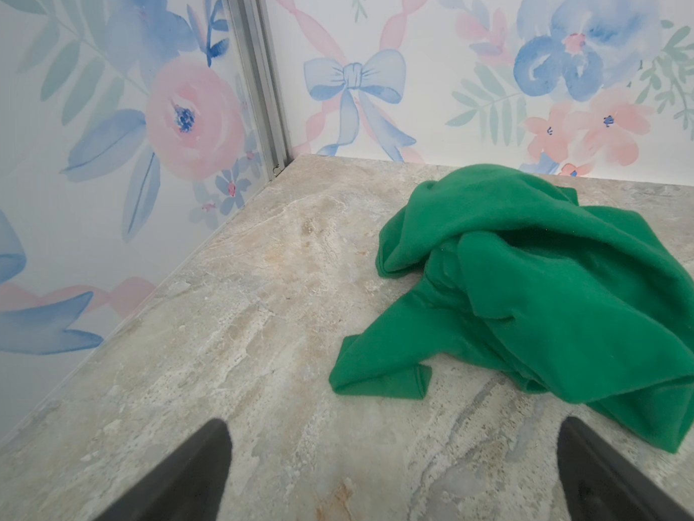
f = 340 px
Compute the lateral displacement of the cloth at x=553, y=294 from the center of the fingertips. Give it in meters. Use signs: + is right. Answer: 0.075
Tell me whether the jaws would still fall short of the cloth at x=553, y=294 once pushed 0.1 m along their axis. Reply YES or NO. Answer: NO
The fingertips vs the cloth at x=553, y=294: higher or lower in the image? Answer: lower
